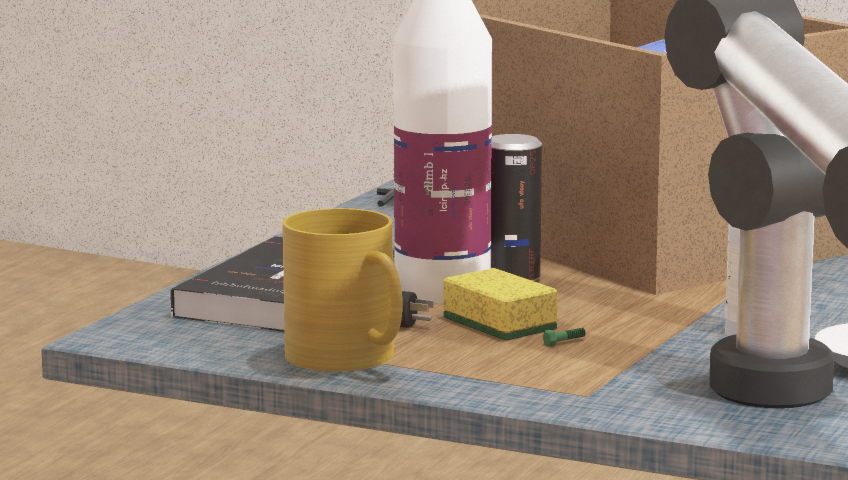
camera-to-surface at 554,147 distance ... 7.1 ft
lens-to-sponge at 500,303 distance ... 6.4 ft
range to the can at 516,204 ... 6.8 ft
point-to-point distance the mug at 340,289–the bolt at 562,336 ... 0.7 ft
